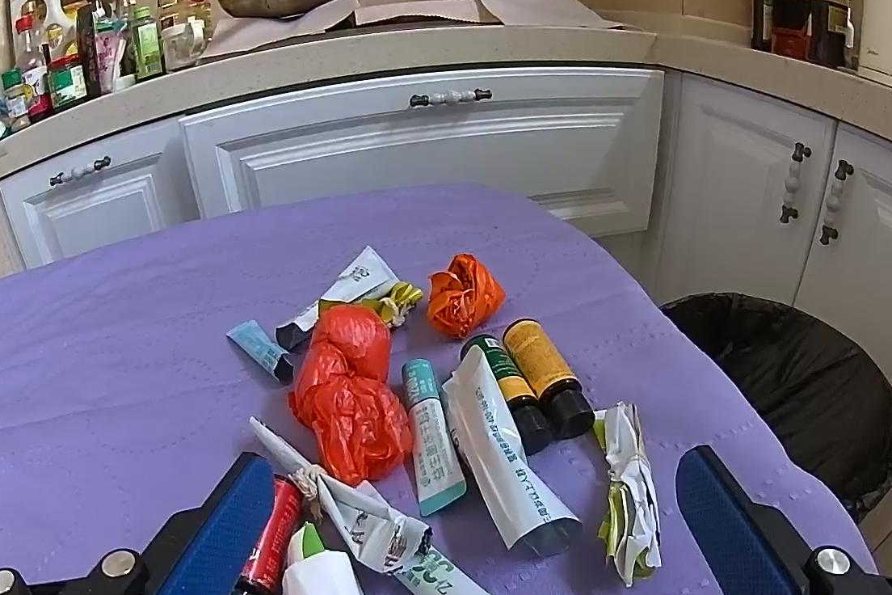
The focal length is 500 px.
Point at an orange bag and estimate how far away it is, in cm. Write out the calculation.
Position in the image: (464, 294)
Endpoints: (428, 323), (489, 273)
Apparent span = sqrt((489 - 428)**2 + (323 - 273)**2) = 79 px
Real span ~ 4.9 cm
Depth = focal length * real span / apparent span = 500 * 4.9 / 79 = 31.0 cm
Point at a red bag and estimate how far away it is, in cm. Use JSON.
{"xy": [350, 395], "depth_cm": 21.4}
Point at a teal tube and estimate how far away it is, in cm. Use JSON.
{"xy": [435, 440], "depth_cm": 21.8}
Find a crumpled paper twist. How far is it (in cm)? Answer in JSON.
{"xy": [354, 508], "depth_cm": 18.5}
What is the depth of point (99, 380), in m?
0.269
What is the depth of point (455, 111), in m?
0.687
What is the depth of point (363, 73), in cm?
64.6
